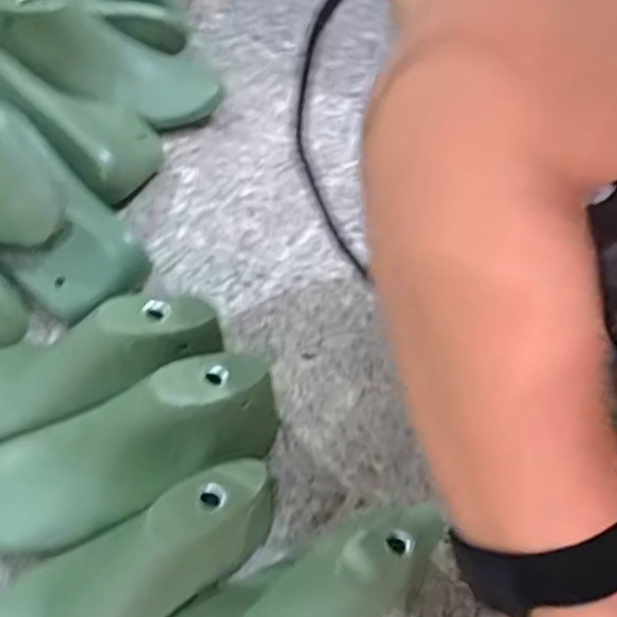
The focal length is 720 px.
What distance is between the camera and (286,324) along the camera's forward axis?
0.540 meters

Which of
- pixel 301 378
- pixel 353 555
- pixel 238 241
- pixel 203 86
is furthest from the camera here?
pixel 203 86

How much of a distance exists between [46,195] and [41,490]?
0.694 feet

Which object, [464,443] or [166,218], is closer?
[464,443]

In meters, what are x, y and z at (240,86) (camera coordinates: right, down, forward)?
(-0.067, -0.210, 0.710)

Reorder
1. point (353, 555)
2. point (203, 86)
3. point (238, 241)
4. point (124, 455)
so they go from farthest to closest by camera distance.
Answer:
point (203, 86) → point (238, 241) → point (124, 455) → point (353, 555)

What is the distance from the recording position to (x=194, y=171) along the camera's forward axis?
628 millimetres

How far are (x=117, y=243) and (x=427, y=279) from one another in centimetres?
34.6

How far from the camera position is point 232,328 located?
0.529 m

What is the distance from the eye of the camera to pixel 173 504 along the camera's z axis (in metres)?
0.357

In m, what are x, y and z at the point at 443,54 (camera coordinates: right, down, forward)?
(0.034, -0.066, 0.202)

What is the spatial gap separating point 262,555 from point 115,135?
358 millimetres

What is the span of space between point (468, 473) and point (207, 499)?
6.70 inches

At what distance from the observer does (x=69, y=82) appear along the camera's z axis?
616mm

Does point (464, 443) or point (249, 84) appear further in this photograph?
point (249, 84)

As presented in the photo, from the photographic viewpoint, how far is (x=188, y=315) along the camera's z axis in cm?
43.5

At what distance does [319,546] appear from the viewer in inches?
16.39

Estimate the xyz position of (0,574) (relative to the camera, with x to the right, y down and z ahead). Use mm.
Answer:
(-182, 157, 394)

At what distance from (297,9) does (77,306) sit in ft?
1.541

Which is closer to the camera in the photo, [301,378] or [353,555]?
[353,555]

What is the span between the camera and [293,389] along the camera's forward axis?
50.6cm

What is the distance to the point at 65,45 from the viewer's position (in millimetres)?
619

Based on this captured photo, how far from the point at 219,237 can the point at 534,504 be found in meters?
0.400
